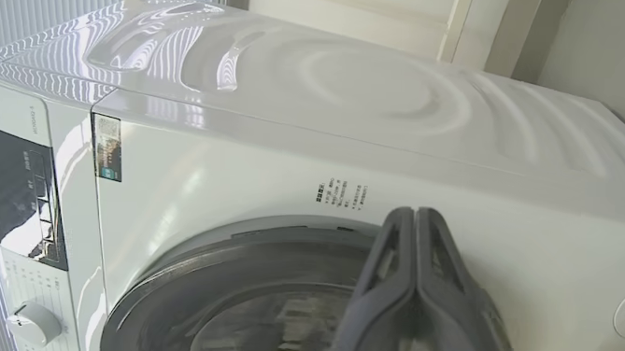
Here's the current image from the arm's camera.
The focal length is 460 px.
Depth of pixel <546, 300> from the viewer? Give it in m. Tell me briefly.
About 0.479m.
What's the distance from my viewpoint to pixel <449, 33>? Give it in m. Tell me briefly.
Roughly 1.291m.
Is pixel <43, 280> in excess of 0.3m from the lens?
Yes.
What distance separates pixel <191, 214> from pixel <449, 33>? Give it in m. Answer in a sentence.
The distance is about 1.066m.
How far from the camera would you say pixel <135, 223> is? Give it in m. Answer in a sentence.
It's roughly 0.484m from the lens.
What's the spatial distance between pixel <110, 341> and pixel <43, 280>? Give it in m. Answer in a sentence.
It comes to 0.108m.
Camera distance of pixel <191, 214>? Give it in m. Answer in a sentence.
Its depth is about 0.473m.
